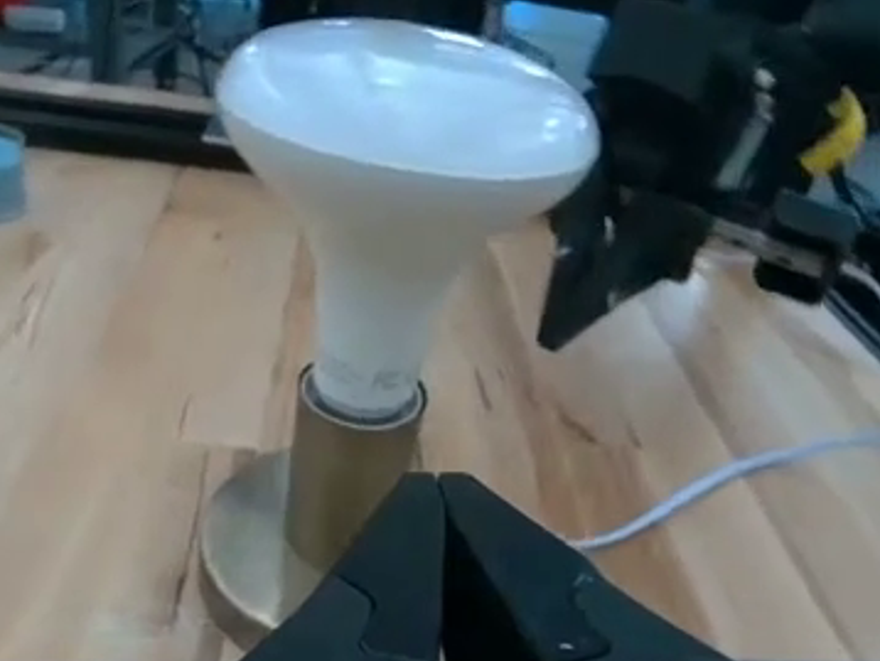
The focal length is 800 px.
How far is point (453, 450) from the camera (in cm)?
35.6
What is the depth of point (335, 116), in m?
0.16
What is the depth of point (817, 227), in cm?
31.8
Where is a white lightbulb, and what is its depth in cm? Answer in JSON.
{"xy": [409, 131], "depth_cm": 16.5}
